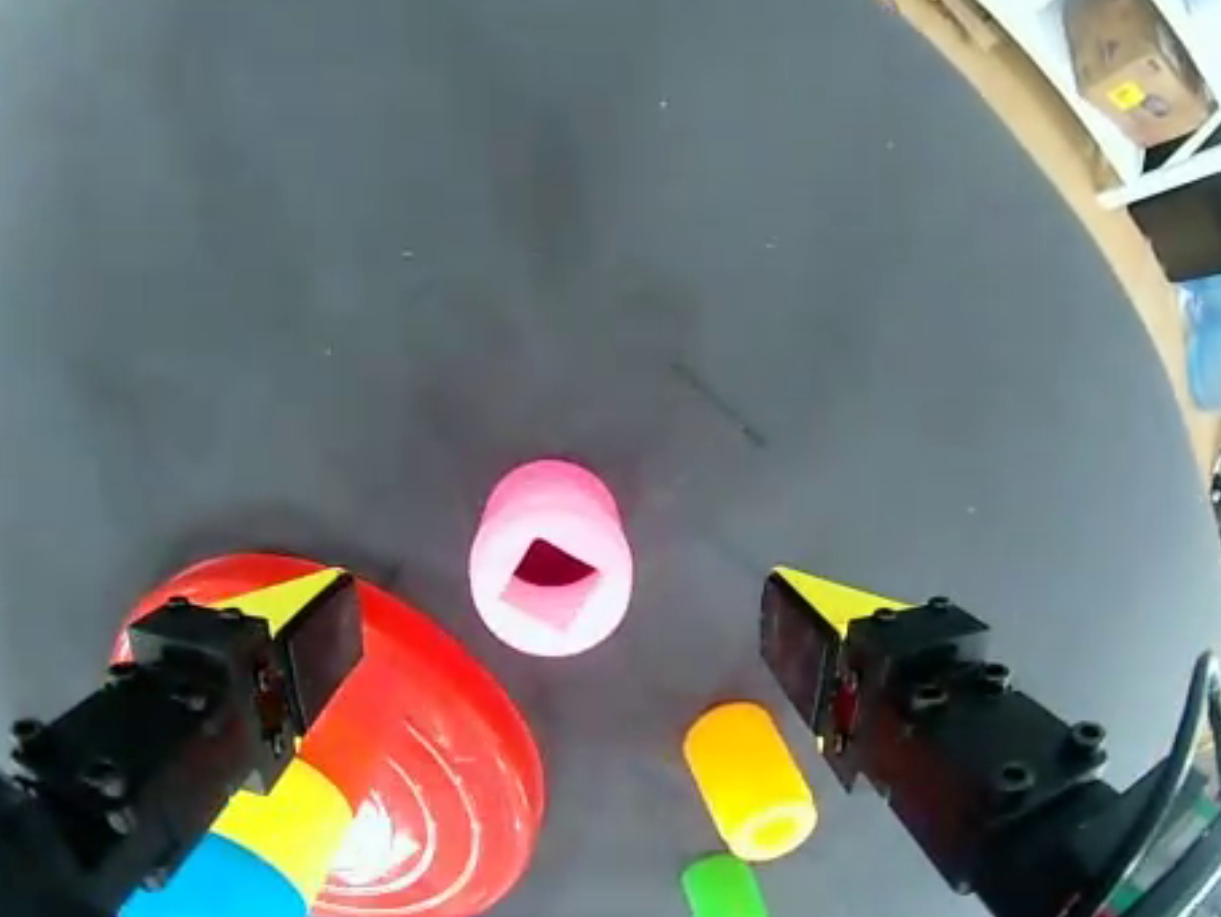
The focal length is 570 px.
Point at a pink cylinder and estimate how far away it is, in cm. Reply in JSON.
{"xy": [552, 560], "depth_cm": 11.5}
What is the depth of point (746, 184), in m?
0.16
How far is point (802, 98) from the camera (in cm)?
16.4
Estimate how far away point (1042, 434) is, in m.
0.17
